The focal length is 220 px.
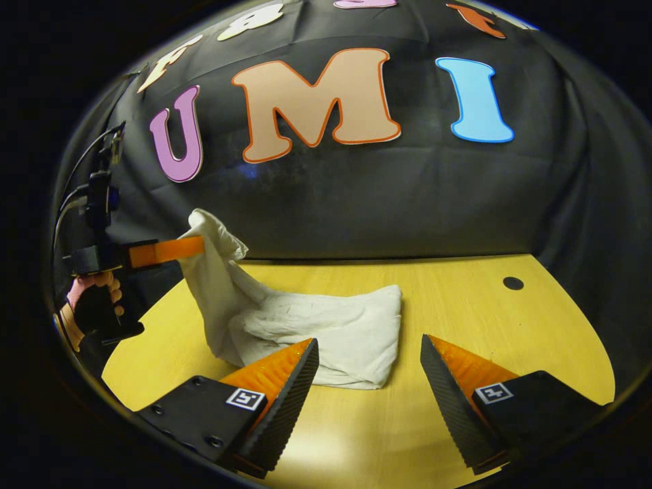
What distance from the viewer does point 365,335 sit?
1.008 ft

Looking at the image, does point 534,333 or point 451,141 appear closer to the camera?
point 534,333

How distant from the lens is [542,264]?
417 mm

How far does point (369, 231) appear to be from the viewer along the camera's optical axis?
53.3cm

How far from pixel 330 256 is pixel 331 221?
0.120 metres

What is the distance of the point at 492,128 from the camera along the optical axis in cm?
32.0

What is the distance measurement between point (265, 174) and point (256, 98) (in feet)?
0.748

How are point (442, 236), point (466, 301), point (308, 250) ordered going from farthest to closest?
point (308, 250) > point (442, 236) > point (466, 301)

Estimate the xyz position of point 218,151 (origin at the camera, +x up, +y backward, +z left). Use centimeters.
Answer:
(27.9, -48.4, 30.2)

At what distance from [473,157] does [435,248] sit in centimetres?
28.1

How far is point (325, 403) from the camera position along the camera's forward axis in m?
0.247

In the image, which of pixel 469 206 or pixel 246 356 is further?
pixel 469 206

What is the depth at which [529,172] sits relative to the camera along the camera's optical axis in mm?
329

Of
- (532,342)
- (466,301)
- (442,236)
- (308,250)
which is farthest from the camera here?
(308,250)

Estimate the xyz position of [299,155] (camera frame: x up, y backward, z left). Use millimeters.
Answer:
(233, -469, 70)

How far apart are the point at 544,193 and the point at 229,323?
814mm

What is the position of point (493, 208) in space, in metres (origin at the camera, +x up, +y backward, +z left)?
(0.105, -0.407, -0.401)

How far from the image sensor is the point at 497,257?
1.520 ft

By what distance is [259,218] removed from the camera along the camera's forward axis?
58.2cm

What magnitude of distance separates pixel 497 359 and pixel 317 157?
585 millimetres

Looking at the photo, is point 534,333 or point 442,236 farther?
point 442,236

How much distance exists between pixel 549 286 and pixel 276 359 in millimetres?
597

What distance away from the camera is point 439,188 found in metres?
0.430
